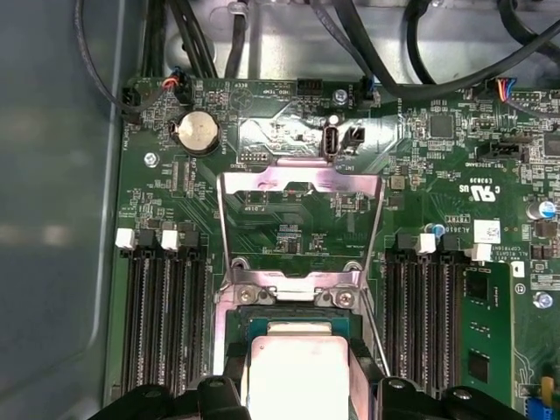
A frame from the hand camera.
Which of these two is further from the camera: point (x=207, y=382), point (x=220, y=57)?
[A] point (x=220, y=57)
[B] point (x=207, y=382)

[A]

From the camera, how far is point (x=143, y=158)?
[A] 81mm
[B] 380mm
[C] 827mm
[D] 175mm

[D]

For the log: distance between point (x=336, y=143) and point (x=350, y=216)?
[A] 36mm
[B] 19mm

[A]

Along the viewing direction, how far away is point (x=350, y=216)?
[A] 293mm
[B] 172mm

[B]

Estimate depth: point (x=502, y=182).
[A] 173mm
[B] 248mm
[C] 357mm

[A]

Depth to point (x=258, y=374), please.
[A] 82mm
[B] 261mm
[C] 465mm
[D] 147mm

[D]

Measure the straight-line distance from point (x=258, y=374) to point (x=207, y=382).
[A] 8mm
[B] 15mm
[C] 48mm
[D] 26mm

[C]

